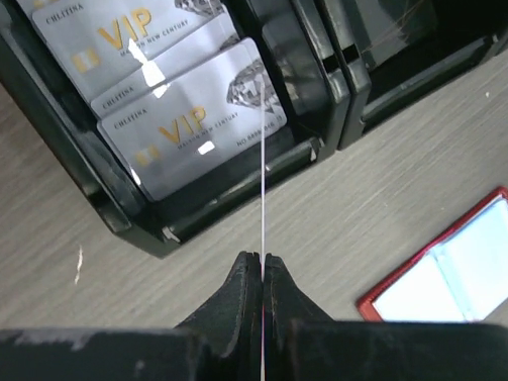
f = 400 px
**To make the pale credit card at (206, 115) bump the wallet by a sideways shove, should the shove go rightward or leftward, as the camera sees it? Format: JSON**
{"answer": "rightward"}

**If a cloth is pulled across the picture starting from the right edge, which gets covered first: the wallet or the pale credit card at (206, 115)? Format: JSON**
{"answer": "the wallet"}

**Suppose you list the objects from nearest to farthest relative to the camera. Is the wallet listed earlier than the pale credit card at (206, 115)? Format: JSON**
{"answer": "no"}

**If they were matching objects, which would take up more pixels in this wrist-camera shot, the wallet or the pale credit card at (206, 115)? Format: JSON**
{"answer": "the pale credit card"}

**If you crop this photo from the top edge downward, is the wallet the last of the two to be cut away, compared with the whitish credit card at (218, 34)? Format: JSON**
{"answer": "yes"}

